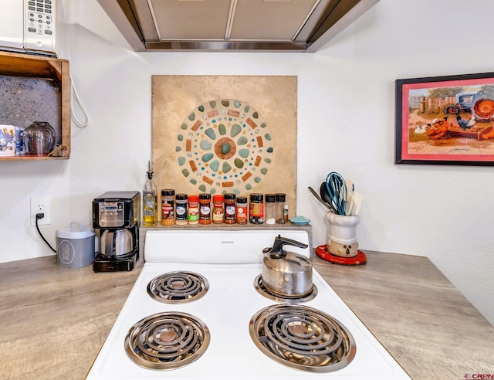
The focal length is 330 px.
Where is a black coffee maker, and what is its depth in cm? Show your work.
Location: (116, 230)
Edges: (114, 271), (119, 191)
Apparent span = √((119 − 114)² + (271 − 191)²) = 80 px
Real span ≈ 27.5 cm
Distance = focal length × real span / apparent span = 330 × 27.5 / 80 = 113.4 cm
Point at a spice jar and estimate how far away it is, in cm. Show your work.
Location: (167, 207)
Edges: (167, 188), (167, 225)
Apparent span = 225 − 188 = 37 px
Real span ≈ 13.8 cm
Distance = focal length × real span / apparent span = 330 × 13.8 / 37 = 123.1 cm
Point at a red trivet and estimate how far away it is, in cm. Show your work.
Location: (340, 259)
Edges: (316, 252), (365, 261)
Apparent span = √((365 − 316)² + (261 − 252)²) = 50 px
Real span ≈ 18.5 cm
Distance = focal length × real span / apparent span = 330 × 18.5 / 50 = 122.1 cm
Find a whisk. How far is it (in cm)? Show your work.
Location: (336, 191)
Edges: (333, 171), (342, 214)
Apparent span = √((342 − 333)² + (214 − 171)²) = 44 px
Real span ≈ 16.8 cm
Distance = focal length × real span / apparent span = 330 × 16.8 / 44 = 126.0 cm
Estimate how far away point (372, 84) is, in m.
1.317
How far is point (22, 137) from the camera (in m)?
1.105
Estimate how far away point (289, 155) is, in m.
1.354
